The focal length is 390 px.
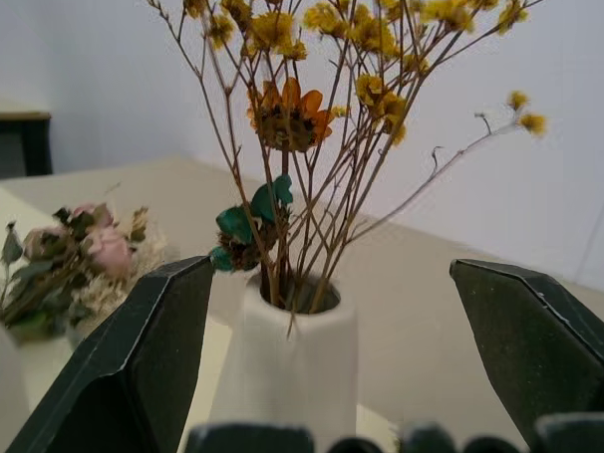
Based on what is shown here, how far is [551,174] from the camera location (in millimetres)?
516

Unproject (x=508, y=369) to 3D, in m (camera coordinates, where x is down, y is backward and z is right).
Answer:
(0.029, -0.079, 0.042)

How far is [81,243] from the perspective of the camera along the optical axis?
348 millimetres

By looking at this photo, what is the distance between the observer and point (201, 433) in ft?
0.157

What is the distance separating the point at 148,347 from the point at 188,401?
24 millimetres

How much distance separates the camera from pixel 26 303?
1.035ft

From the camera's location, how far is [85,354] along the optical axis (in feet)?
0.197

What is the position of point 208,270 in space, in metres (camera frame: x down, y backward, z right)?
(0.011, -0.099, -0.023)

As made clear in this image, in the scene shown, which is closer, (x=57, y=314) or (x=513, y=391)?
(x=513, y=391)

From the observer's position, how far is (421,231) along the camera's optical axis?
62.9 centimetres

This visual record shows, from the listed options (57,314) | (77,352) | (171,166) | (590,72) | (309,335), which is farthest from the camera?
(171,166)

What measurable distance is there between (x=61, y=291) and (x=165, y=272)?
0.305 m

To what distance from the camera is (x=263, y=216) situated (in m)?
0.154

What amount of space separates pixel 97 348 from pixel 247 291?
0.099 meters

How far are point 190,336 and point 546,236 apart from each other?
1.901 feet

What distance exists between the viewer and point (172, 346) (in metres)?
0.072

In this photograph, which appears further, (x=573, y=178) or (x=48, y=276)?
(x=573, y=178)

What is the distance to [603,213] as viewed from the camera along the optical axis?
1.628ft

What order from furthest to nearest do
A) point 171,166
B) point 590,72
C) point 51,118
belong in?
point 51,118 → point 171,166 → point 590,72

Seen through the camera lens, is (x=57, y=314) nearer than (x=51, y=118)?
Yes

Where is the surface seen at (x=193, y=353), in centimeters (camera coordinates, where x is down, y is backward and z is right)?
(2.7, -8.4, -2.3)

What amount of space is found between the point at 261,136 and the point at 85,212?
0.266 meters

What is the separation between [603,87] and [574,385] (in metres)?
0.550
